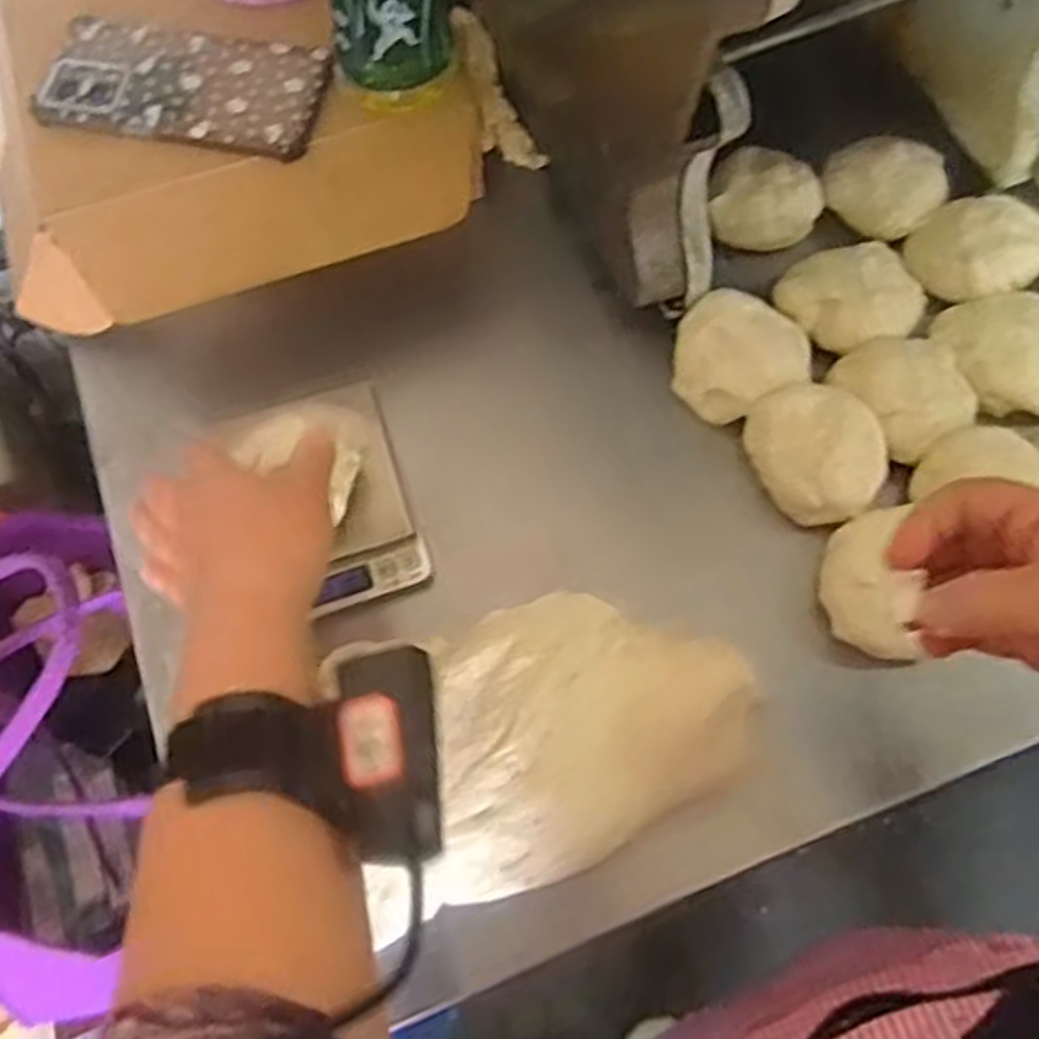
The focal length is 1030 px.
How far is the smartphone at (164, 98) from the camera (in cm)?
60.0
